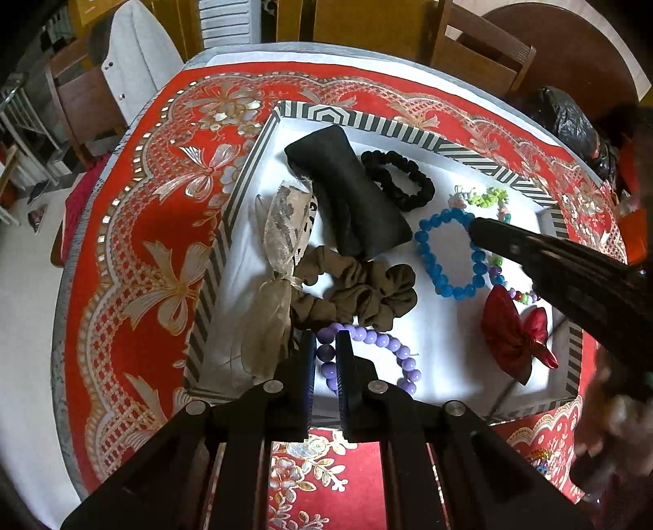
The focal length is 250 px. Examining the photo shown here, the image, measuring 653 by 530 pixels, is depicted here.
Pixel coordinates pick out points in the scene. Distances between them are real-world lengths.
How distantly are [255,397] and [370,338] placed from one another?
0.311ft

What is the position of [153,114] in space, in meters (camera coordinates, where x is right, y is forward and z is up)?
(-0.213, 0.205, 0.196)

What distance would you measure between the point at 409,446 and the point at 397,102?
1.103ft

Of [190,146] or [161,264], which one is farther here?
[190,146]

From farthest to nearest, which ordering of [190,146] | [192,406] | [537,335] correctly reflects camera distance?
1. [190,146]
2. [537,335]
3. [192,406]

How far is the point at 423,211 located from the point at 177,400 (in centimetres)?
23.8

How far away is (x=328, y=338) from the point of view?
13.4cm

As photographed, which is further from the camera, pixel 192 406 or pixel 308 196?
pixel 308 196

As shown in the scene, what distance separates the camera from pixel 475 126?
10.52 inches

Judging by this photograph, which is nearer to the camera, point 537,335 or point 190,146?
point 537,335

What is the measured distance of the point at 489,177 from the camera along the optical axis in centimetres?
20.9

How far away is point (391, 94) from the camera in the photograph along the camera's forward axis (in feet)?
0.84

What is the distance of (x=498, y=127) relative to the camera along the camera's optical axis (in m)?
0.28

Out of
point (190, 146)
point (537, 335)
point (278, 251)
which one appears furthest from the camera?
point (190, 146)

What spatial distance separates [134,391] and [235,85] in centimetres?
33.5

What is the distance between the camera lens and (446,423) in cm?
6.1

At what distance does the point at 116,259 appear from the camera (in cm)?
15.3

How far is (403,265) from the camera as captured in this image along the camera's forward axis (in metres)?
0.15

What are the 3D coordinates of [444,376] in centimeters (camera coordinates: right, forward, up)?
(8.6, 15.8, -7.5)

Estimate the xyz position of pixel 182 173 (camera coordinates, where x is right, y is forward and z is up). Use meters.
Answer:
(-0.128, 0.183, 0.089)

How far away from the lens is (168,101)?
214 mm

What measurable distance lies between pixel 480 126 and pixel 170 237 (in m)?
0.41

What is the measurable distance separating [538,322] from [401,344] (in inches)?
5.82
